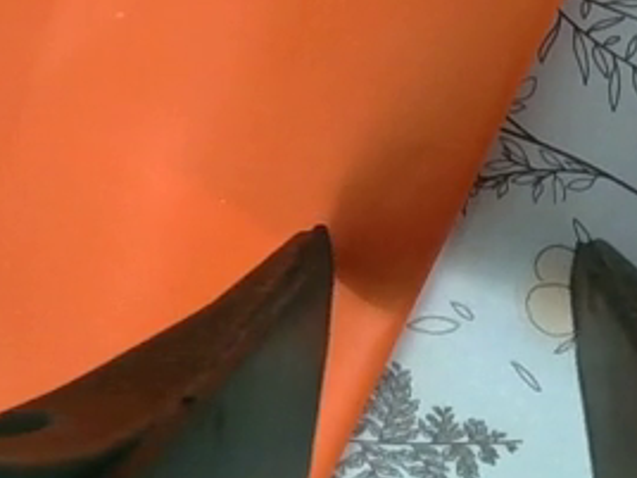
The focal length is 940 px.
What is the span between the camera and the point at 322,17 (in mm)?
149

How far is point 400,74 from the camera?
0.147m

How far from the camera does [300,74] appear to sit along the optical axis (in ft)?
0.507

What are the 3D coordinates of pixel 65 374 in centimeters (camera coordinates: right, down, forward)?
(-5.0, 2.7, 20.2)

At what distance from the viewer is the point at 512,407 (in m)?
0.163

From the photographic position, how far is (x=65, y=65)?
17.3cm

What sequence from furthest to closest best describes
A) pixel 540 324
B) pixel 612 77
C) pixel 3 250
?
1. pixel 3 250
2. pixel 540 324
3. pixel 612 77

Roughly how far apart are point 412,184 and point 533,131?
0.074 ft

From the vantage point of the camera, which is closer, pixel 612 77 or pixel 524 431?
pixel 612 77

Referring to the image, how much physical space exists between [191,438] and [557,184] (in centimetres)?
8.3

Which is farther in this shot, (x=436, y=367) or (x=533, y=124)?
(x=436, y=367)

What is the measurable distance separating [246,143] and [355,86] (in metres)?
0.024

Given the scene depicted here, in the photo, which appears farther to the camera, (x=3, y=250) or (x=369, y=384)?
(x=3, y=250)

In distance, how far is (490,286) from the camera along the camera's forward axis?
15.5cm

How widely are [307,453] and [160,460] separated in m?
0.066

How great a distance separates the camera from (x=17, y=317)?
20.1 cm

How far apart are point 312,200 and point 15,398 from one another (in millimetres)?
87

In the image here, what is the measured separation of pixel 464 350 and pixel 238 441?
0.073 metres

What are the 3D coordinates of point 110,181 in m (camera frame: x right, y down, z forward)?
(-0.038, -0.011, 0.179)

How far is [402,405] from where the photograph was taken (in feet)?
0.564

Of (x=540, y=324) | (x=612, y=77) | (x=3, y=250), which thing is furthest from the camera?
(x=3, y=250)

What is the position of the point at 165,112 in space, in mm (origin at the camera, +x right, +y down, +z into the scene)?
(-26, -22, 169)

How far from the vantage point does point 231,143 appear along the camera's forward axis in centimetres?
16.5
